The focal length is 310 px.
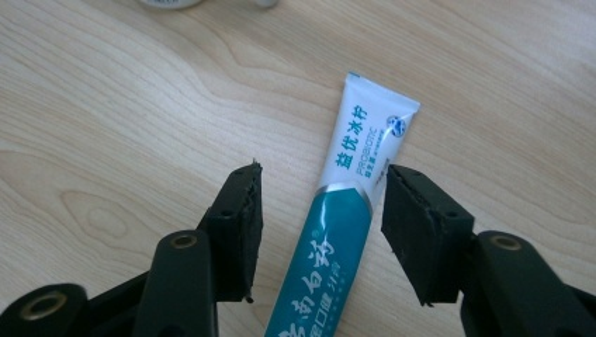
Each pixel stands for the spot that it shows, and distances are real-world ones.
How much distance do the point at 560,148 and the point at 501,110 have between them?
1.60 inches

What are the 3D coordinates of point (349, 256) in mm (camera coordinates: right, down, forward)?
(26, 44, 151)

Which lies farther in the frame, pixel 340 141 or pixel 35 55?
pixel 35 55

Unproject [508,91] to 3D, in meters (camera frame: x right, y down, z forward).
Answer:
(0.131, -0.048, 0.189)

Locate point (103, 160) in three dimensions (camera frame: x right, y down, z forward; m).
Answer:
(-0.113, -0.004, 0.177)

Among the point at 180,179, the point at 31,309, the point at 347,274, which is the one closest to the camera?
the point at 31,309

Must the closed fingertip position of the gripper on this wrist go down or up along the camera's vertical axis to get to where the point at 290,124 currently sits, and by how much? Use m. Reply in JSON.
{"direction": "up", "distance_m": 0.033}

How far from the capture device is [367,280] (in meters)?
0.167

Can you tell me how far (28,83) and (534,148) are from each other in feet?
1.016

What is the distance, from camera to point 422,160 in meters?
0.180

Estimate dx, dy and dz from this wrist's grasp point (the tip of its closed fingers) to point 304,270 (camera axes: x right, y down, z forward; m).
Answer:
(-0.006, 0.041, 0.031)

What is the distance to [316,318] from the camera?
140 millimetres

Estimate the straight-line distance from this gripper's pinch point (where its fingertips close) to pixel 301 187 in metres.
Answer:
0.064

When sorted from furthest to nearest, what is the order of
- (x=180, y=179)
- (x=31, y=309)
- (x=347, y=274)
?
(x=180, y=179), (x=347, y=274), (x=31, y=309)

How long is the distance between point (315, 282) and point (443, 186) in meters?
0.094

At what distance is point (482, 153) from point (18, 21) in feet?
0.984

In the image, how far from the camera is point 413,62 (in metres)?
0.192

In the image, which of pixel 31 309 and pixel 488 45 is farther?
pixel 488 45

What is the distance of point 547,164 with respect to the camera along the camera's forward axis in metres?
0.180

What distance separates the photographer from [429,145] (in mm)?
182

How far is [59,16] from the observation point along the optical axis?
0.639 feet

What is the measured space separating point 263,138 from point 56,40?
5.78 inches

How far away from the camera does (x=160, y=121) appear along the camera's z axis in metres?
0.182

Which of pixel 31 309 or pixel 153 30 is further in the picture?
pixel 153 30

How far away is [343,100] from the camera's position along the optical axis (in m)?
0.172

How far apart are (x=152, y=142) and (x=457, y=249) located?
168mm

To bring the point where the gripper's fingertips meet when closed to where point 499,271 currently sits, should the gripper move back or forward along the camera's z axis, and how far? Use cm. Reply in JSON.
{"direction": "back", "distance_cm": 5.5}
